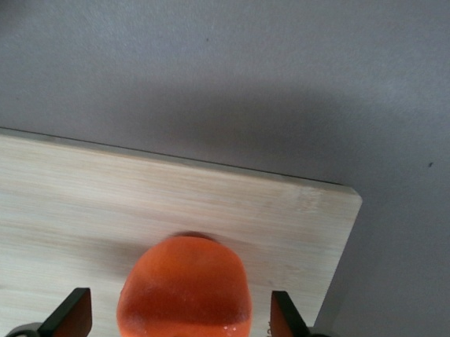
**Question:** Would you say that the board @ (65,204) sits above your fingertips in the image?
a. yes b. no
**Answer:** a. yes

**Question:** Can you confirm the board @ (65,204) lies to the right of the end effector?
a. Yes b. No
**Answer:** b. No

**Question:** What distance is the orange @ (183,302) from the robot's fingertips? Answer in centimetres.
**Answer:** 2.3 centimetres

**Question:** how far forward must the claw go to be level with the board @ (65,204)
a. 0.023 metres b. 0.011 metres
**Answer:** a. 0.023 metres

